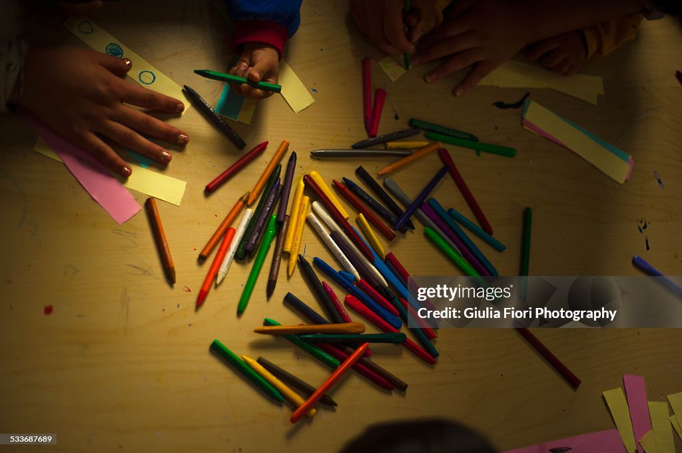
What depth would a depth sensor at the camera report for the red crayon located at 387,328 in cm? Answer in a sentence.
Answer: The red crayon located at 387,328 sits about 62.7cm away.
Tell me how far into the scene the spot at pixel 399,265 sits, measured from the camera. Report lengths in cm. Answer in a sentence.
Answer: The depth is 65.7cm.
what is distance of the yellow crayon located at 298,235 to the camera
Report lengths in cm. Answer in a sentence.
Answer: Its depth is about 64.5cm.
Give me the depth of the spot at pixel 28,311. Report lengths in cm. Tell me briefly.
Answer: Depth: 56.5cm.
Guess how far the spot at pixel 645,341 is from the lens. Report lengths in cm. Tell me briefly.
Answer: 68.7cm or so.
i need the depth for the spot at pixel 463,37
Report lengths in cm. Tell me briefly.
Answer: 77.8cm from the camera.
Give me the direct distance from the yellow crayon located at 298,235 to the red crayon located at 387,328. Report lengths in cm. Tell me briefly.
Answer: About 12.1cm.
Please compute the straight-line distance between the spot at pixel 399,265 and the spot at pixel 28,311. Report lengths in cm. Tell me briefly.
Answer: Looks like 33.0cm.
